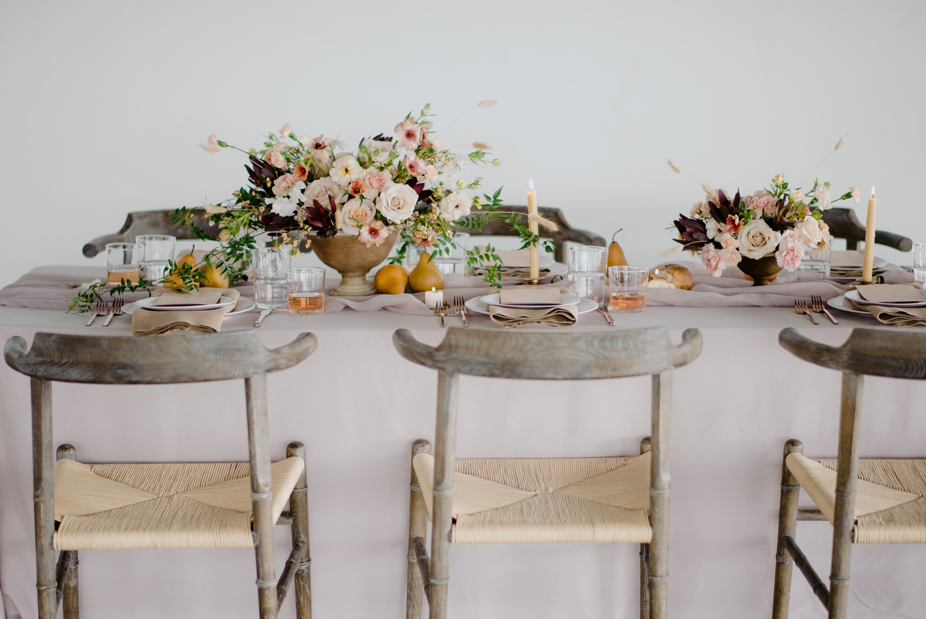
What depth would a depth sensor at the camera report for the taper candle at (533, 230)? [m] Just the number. 2.07
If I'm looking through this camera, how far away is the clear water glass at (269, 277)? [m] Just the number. 2.09
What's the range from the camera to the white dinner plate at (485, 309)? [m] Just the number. 2.01
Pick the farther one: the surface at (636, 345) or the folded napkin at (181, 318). folded napkin at (181, 318)
